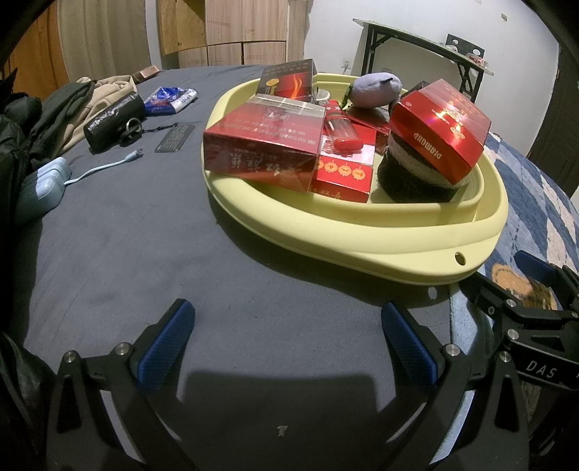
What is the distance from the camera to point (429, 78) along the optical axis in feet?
4.086

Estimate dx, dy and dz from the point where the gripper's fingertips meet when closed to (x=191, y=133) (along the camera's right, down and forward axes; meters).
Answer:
(-0.097, -0.141, 0.060)

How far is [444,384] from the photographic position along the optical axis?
0.150 feet

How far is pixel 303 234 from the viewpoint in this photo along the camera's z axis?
0.083 metres

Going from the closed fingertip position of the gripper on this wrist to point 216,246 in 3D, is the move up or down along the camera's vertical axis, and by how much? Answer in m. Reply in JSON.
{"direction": "up", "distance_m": 0.031}

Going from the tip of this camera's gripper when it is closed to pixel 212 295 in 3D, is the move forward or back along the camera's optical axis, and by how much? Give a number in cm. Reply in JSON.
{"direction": "back", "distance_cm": 2.3}

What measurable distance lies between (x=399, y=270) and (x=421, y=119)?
7.6 centimetres

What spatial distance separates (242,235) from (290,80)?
13.9 cm

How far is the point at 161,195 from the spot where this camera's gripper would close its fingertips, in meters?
0.116

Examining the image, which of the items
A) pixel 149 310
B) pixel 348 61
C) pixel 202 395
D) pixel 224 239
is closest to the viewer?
pixel 202 395

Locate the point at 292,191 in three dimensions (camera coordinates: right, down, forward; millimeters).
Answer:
(2, -23, 105)

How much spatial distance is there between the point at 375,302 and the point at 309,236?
60mm

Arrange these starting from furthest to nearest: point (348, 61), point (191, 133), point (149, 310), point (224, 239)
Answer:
point (348, 61) → point (191, 133) → point (224, 239) → point (149, 310)

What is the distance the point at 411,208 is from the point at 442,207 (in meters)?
0.022

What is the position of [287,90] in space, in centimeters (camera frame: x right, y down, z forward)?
(-0.1, -12.0, 15.0)

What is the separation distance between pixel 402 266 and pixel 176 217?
13.2 cm

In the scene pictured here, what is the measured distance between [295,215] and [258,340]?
60 mm

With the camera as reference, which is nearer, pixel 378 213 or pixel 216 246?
pixel 378 213

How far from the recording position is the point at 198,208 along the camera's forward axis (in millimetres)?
138

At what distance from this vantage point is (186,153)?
0.565 ft

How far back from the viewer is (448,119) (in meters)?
0.084

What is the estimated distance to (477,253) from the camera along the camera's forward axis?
3.18 inches

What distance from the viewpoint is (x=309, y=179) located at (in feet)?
0.315

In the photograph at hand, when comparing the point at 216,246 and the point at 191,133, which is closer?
the point at 216,246

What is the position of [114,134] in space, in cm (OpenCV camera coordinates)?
(-20.8, -12.5, 18.1)

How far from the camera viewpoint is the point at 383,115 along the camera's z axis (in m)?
0.188
